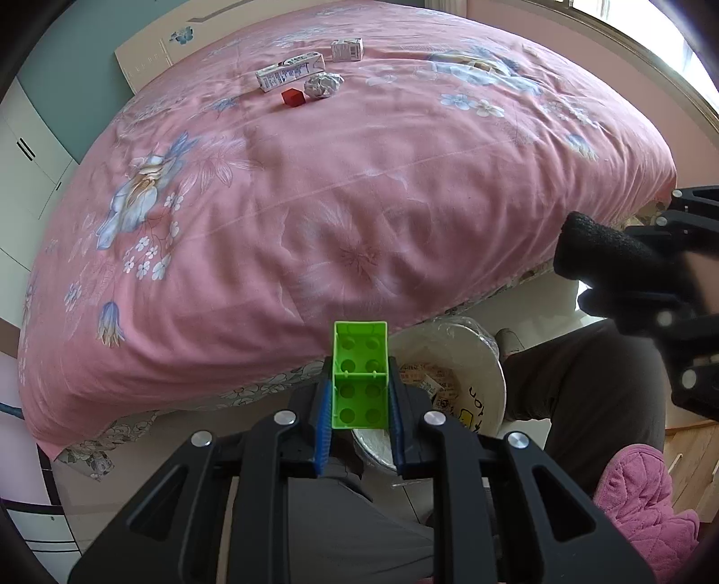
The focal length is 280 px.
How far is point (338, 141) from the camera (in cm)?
24.9
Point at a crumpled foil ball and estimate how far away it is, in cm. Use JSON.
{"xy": [322, 84], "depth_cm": 28.7}
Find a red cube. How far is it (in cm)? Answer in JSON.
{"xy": [292, 96], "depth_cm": 30.3}
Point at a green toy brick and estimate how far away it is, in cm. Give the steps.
Location: (360, 373)
Edges: (331, 376), (388, 376)
Apparent span = 388 − 331 = 57 px
Real span ≈ 2.2 cm
Distance from the camera = focal length × real span / apparent span = 280 × 2.2 / 57 = 10.8 cm
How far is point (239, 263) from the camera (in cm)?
22.3
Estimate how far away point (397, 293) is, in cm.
26.8
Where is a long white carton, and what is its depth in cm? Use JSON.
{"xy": [290, 71], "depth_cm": 34.6}
